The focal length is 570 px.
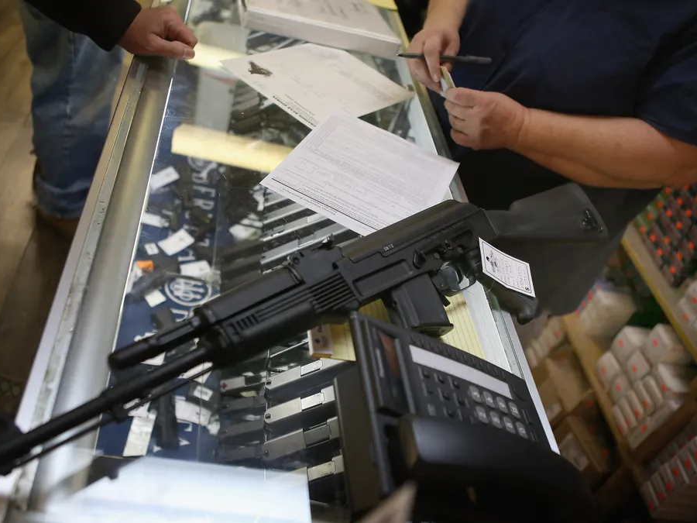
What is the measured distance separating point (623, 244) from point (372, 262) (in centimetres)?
122

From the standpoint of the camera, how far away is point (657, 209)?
158 centimetres

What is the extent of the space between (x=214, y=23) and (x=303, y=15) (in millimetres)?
180

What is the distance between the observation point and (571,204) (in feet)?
2.86

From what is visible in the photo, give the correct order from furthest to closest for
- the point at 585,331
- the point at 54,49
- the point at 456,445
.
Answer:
the point at 585,331 > the point at 54,49 > the point at 456,445

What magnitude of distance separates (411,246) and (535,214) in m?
0.24

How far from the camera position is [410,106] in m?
1.10

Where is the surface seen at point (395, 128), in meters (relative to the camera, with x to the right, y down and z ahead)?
(0.08, -0.24, 1.03)

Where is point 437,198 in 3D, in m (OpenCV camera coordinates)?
(0.14, -0.10, 0.89)

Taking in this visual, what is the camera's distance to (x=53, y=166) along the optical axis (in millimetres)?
1531

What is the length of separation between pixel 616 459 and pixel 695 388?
0.36 meters

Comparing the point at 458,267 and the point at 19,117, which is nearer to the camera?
the point at 458,267

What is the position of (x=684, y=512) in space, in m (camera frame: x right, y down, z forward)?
(0.79, 0.59, 1.40)

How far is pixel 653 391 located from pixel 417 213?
103 cm

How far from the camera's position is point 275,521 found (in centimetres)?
51

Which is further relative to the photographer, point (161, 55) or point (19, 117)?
point (19, 117)

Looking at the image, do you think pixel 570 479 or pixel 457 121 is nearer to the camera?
pixel 570 479

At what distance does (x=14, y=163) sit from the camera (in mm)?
1771

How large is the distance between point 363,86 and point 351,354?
0.64 m

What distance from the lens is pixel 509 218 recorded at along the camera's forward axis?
0.82 m

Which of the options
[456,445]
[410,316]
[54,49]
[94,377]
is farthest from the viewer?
[54,49]

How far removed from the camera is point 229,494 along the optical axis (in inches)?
20.4

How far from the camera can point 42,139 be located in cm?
150
